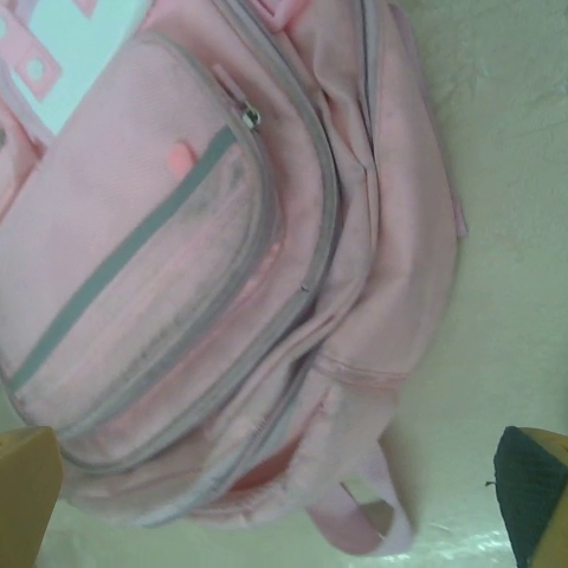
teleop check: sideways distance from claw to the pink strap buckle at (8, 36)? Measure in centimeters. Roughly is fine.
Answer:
16 to the left
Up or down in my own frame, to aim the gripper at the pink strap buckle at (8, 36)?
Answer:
up
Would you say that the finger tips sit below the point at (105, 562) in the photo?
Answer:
no
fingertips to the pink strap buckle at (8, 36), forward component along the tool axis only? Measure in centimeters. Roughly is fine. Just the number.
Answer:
23
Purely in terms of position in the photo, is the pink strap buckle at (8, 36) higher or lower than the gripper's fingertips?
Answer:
higher
